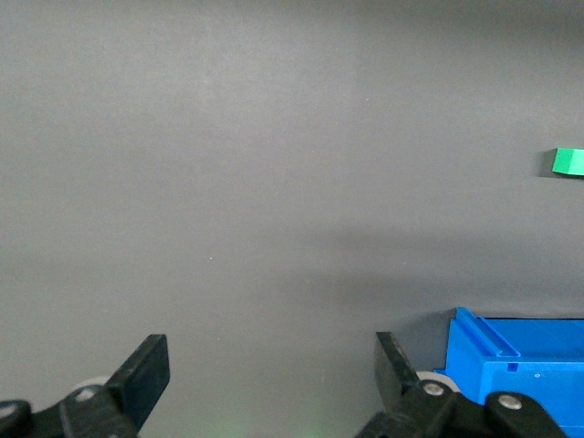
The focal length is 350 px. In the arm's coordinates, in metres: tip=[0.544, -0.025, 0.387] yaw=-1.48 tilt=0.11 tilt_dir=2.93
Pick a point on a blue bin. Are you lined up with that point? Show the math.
Blue bin: pixel (532, 358)
Spot straight below the gripper: (296, 213)
Error right in the picture ~ 0.301 m
Error up in the picture ~ -0.171 m
Picture right, in the arm's axes = (cos(yaw), sin(yaw)) = (cos(-1.48), sin(-1.48)) = (0.091, -0.996)
Picture up, in the arm's axes = (-sin(yaw), cos(yaw)) = (0.996, 0.091)
Move = error right * picture right + error up * picture up = 0.301 * (0.091, -0.996) + (-0.171) * (0.996, 0.091) = (-0.143, -0.315) m
Goal = tip + move = (0.544, -0.025) + (-0.143, -0.315) = (0.401, -0.340) m
Length of the move = sqrt((-0.143)**2 + (-0.315)**2) = 0.346 m
Lined up (within 0.02 m)? 0.346 >= 0.02, so no
